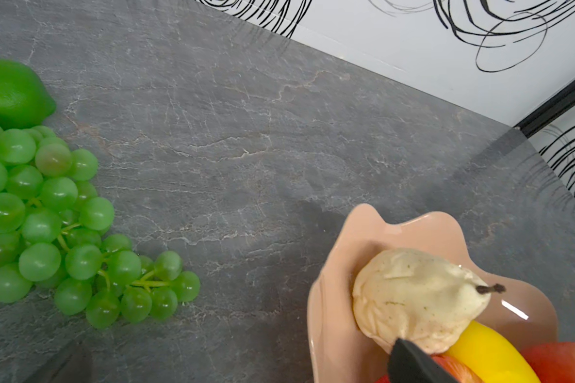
Is it at most 3 inches in a straight line from the gripper's fingertips to the wavy-rimmed peach-pink plastic fruit bowl at (350, 360)?
Answer:
No
Looking at the picture, would you say the yellow lemon at (483, 348) is left or right of the wavy-rimmed peach-pink plastic fruit bowl at (350, 360)?
Answer:
Right
Moving forward 5 inches, would the gripper's fingertips go farther than the yellow lemon at (483, 348)?
Answer:
Yes
